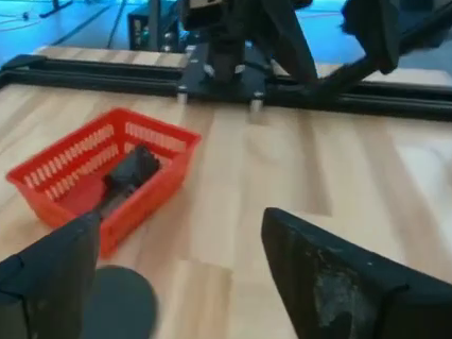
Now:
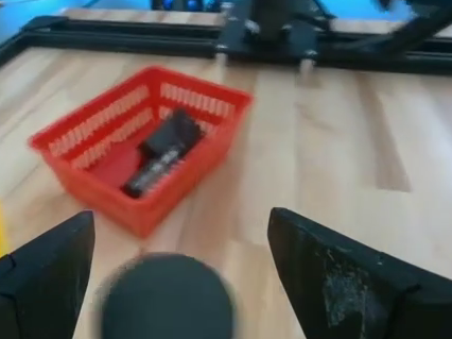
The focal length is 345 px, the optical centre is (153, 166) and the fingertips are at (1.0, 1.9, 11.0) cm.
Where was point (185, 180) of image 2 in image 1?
[143, 206]
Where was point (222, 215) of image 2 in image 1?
[173, 236]
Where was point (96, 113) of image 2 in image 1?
[67, 148]
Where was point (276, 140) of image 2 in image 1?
[225, 171]
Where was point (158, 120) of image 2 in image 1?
[123, 154]
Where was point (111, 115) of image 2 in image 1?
[81, 150]
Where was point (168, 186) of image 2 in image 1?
[128, 212]
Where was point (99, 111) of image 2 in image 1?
[70, 146]
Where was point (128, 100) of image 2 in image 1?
[96, 137]
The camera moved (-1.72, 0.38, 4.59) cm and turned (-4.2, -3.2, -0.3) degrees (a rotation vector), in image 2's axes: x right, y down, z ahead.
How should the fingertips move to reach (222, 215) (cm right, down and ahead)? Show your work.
Match in image 1: (173, 236)
Lens distortion: small
With the camera's turn undone = (173, 236) rotated by (4.2, 3.2, 0.3) degrees = (192, 210)
Parallax in x = 192 − 222 = -30 px
Pixels from centre = 192 − 153 = 39 px
Depth = (focal length × move right − pixels from centre × move ahead) / parallax = (345 × (-1.72) − 39 × 4.59) / (-30) = (-593.4 − 179.01) / (-30) = -772.41 / (-30) = 25.7 cm
Right of the camera = (x − centre x) × depth / focal length = (222 − 153) × 25.7 / 345 = 5.1 cm
Down from the camera = (y − centre y) × depth / focal length = (215 − 166) × 25.7 / 345 = 3.7 cm
From the fingertips = (right, down, depth) − fingertips = (5.1, 3.7, 25.7) − (1.0, 1.9, 11.0) = (4.1, 1.8, 14.7) cm
Would closing now pinch that exact spot? no
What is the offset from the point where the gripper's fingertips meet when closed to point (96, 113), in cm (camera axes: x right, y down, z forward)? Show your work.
Match in image 1: (67, 148)
Lens distortion: small
With the camera's turn undone = (67, 148) rotated by (4.2, 3.2, 0.3) degrees = (87, 122)
Parallax in x = 87 − 96 = -9 px, too small to triangulate
Estimated depth ≈ 30.0 cm
Right of the camera = (x − centre x) × depth / focal length = (96 − 153) × 30.0 / 345 = -5.0 cm
Down from the camera = (y − centre y) × depth / focal length = (113 − 166) × 30.0 / 345 = -4.6 cm
From the fingertips = (right, down, depth) − fingertips = (-5.0, -4.6, 30.0) − (1.0, 1.9, 11.0) = (-6.0, -6.5, 19.0) cm
Would closing now pinch that exact spot? no
